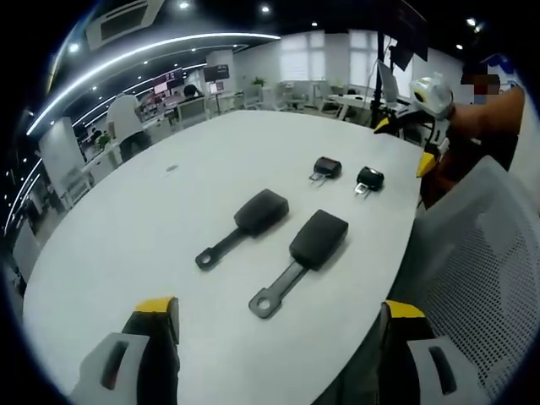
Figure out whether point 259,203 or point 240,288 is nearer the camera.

Point 240,288

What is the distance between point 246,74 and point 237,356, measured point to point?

Roughly 551.6 centimeters

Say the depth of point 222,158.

Roughly 45.2 centimeters

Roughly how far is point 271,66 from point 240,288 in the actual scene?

Roughly 513.2 centimeters

